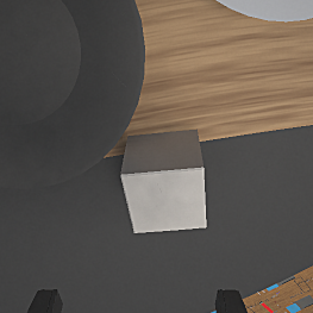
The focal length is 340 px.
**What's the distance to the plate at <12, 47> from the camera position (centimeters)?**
I'd say 16.9 cm.

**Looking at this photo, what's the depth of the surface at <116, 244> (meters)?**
0.255 m from the camera.

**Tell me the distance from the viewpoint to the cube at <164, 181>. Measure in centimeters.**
Estimated at 16.9 cm.

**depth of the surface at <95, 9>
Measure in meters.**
Looks like 0.152 m.

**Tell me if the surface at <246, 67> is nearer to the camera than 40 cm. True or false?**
true

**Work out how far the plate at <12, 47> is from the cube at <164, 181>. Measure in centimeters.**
~11.2 cm

